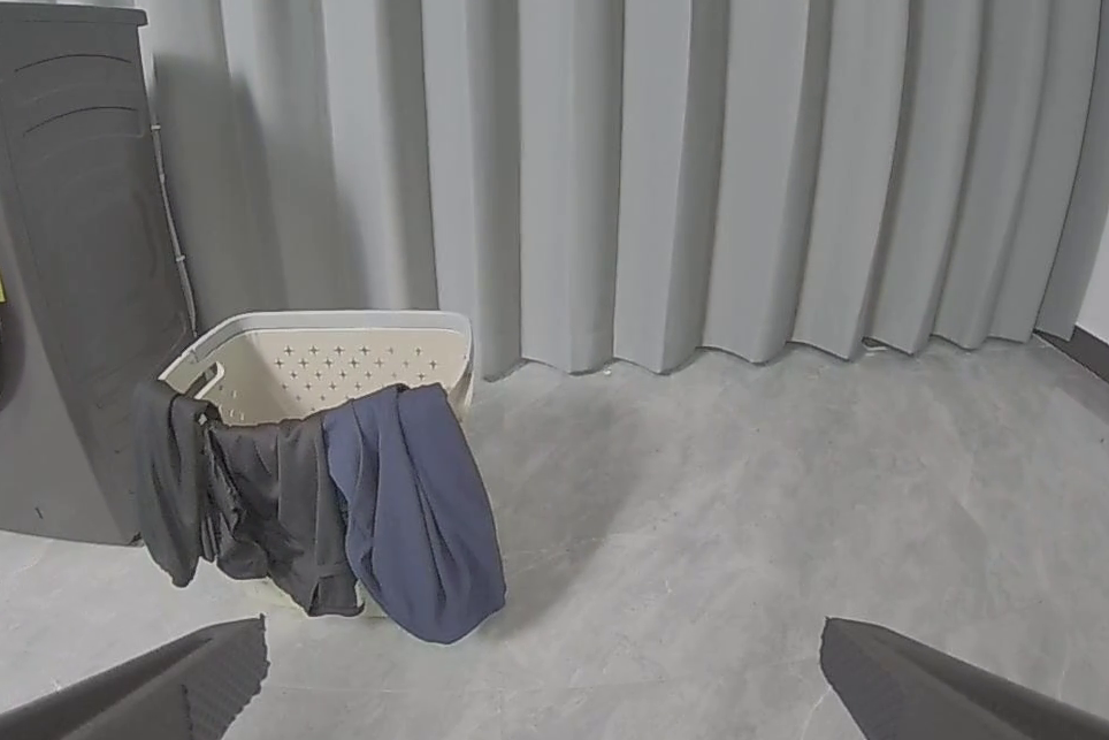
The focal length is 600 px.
[request] Camera distance of the black garment at (x=234, y=494)?
A: 62cm
B: 32cm
[reply] A
[request] With the gripper opened to 9.6cm, will the blue garment at (x=403, y=470) fit between the fingers?
A: Yes
B: No
[reply] B
[request] Tell me the distance from the viewpoint to the blue garment at (x=403, y=470).
A: 93cm
B: 58cm
[reply] B
[request] From the camera, how far is the basket?
A: 25cm
B: 57cm
C: 86cm
D: 37cm
[reply] C
